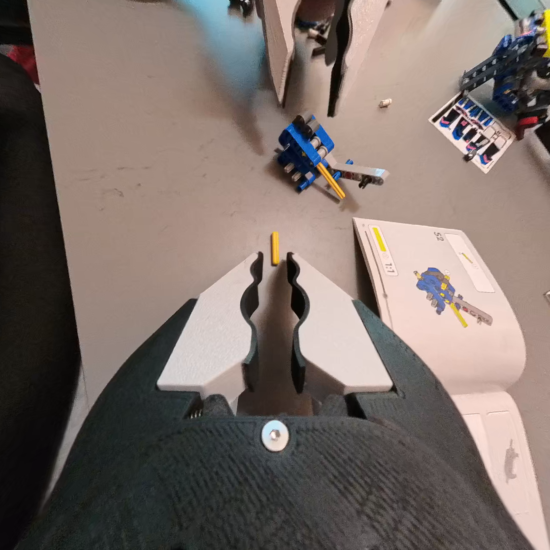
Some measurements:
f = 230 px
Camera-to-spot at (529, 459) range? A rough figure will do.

About 6 in

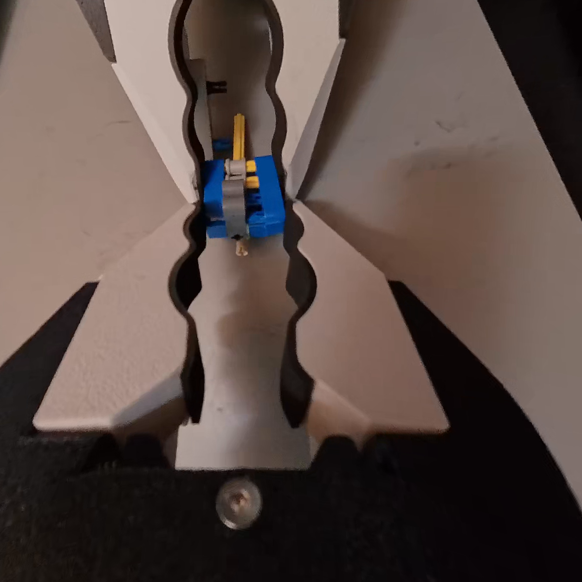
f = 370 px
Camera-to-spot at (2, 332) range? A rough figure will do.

About 7 in

